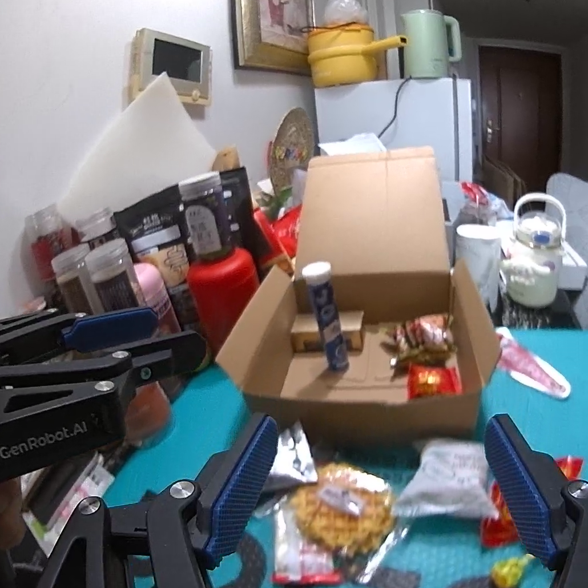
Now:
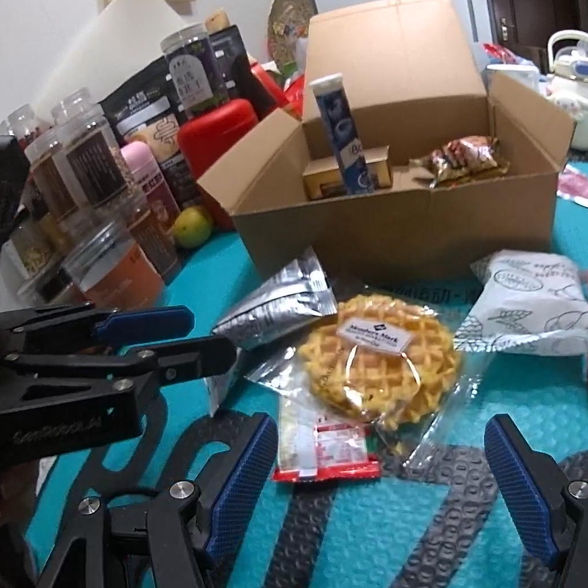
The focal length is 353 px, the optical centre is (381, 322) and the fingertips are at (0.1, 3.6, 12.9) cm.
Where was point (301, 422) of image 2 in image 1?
[290, 545]
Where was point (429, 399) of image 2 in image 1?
[374, 540]
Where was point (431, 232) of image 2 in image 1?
[385, 420]
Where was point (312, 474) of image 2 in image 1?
[297, 578]
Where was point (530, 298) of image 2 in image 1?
[443, 486]
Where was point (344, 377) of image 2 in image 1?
[321, 523]
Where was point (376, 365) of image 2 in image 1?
[341, 518]
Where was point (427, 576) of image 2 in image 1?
out of view
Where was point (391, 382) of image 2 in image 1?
[351, 529]
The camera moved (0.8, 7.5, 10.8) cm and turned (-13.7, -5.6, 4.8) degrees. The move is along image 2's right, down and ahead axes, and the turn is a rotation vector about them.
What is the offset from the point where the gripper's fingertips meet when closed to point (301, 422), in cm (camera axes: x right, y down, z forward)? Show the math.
Same point in image 1: (290, 545)
Lens distortion: too large to triangulate
Depth ~ 19.1 cm
Right of the camera ~ -4.5 cm
Down from the camera ~ 5.7 cm
From the fingertips = (right, down, depth) - fingertips = (-4.5, 5.7, 19.1) - (0.1, 3.6, 12.9) = (-4.6, 2.1, 6.2) cm
If I closed now, would that point be between the fingertips? no
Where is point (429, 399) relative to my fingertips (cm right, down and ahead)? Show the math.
Same point in image 1: (374, 540)
Lens distortion: too large to triangulate
Depth ~ 18.0 cm
Right of the camera = (x - centre x) * depth / focal length = (429 - 381) * 18.0 / 353 = 2.4 cm
Down from the camera = (y - centre y) * depth / focal length = (399 - 322) * 18.0 / 353 = 3.9 cm
From the fingertips = (right, down, depth) - fingertips = (2.4, 3.9, 18.0) - (0.1, 3.6, 12.9) = (2.3, 0.3, 5.1) cm
If I closed now, would that point be between the fingertips? no
